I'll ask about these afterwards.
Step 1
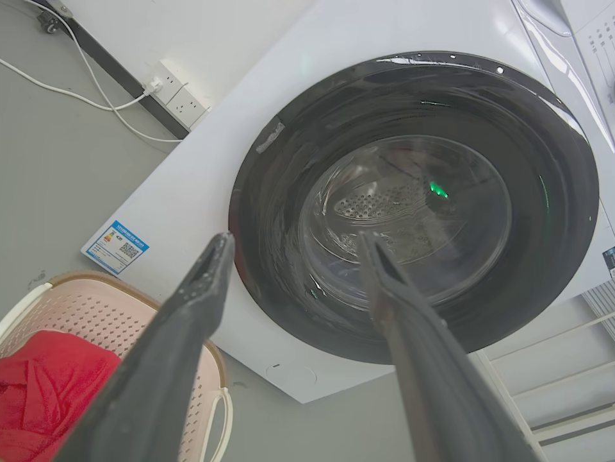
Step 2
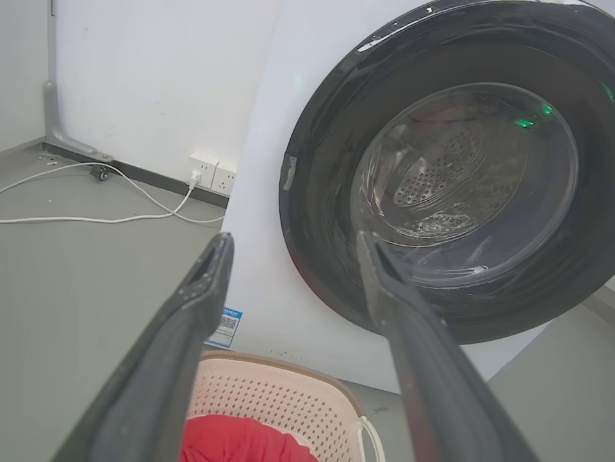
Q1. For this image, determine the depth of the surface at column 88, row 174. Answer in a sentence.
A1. Its depth is about 44.3 inches.

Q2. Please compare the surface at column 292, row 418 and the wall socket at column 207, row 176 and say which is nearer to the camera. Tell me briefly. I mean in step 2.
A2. The surface at column 292, row 418.

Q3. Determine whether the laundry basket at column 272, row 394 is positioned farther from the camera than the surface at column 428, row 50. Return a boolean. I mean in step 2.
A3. True

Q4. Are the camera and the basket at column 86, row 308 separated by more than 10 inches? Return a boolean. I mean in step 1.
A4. True

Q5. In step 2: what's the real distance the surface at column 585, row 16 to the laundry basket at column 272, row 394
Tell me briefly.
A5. About 26.3 inches.

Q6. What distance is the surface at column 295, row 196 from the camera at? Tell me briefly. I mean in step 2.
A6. Somewhere near 16.6 inches.

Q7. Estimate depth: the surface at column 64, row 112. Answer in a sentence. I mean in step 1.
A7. The surface at column 64, row 112 sits about 30.6 inches away.

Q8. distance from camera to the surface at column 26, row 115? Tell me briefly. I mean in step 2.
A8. Somewhere near 37.0 inches.

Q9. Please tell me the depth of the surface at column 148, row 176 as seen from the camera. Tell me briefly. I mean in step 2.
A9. 46.3 inches, roughly.

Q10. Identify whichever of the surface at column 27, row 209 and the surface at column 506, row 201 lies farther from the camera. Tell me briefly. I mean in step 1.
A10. Looks like the surface at column 27, row 209.

